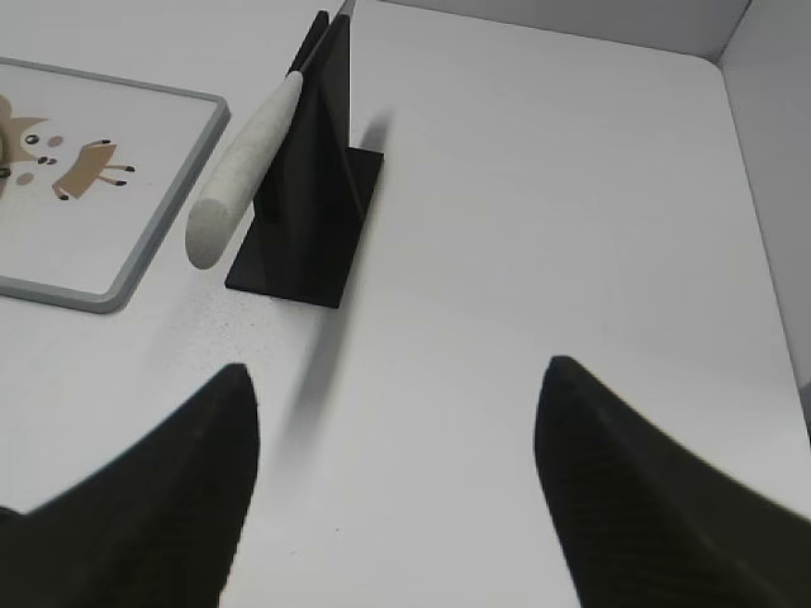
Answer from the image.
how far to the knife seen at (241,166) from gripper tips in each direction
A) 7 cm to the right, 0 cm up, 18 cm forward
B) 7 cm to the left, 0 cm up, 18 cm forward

B) 7 cm to the left, 0 cm up, 18 cm forward

